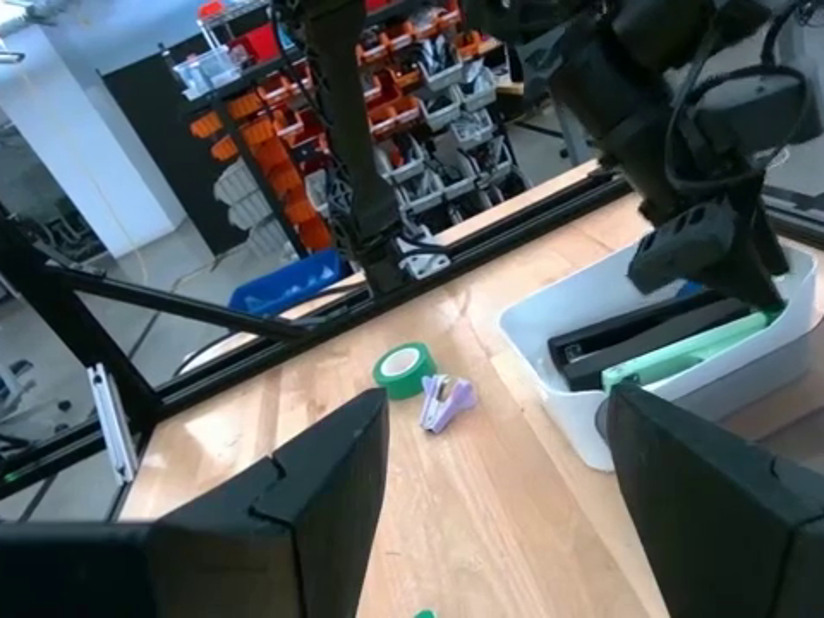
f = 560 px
- How far is the green tape seen at (404, 366) laterally from where the fingertips are? Give it in inches.
= 2.0 to the left
- What is the forward (approach-axis) distance from the jaw tips to the green tape seen at (404, 366)? Give it in inches. Digits only.
= 15.8
